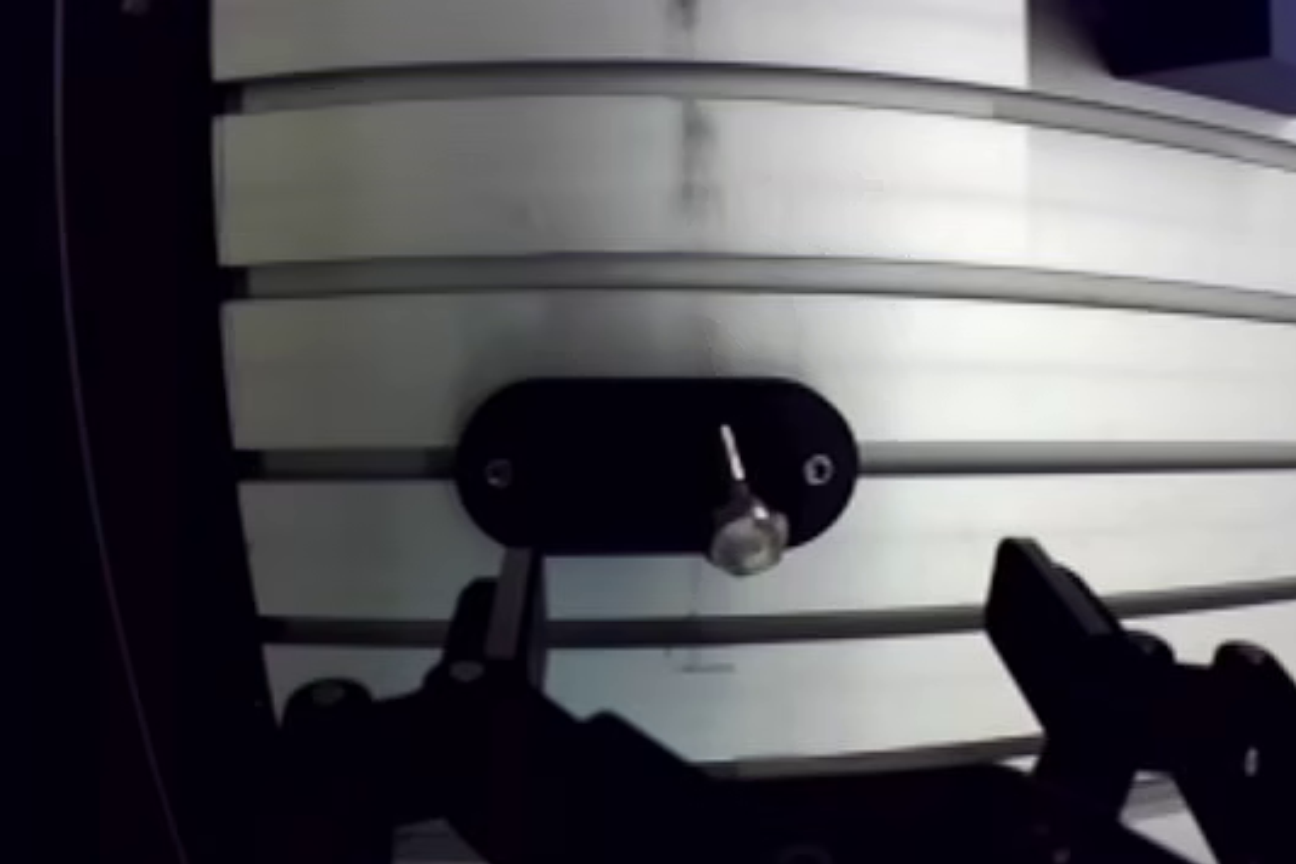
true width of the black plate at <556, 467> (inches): 1.7
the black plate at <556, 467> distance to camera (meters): 0.231
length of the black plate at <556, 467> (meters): 0.105
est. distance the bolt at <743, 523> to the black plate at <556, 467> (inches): 2.2
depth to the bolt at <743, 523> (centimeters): 19.5
